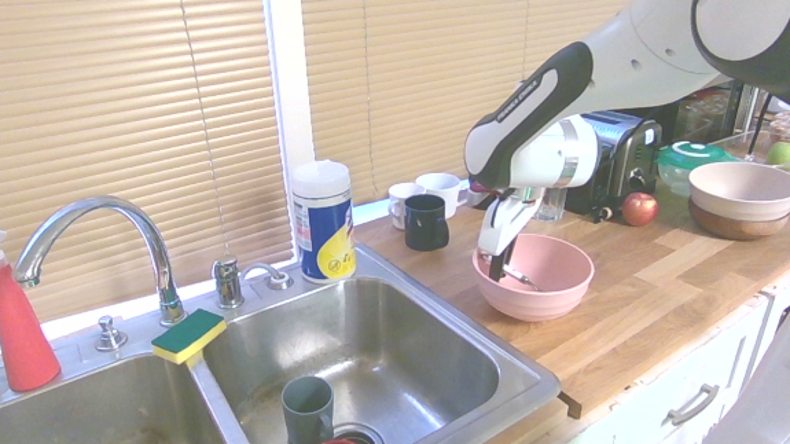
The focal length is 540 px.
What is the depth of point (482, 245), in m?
0.831
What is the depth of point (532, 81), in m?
0.616
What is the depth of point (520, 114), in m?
0.636
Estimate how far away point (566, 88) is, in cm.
56.5
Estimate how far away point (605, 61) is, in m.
0.538
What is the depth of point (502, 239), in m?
0.820
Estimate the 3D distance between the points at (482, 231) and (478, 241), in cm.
1.8
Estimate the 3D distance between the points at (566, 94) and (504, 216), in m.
0.272
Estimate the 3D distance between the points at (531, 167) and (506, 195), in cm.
12.0
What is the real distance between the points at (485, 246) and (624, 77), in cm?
35.9
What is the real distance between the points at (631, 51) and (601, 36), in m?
0.042
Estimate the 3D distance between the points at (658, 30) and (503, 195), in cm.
36.1
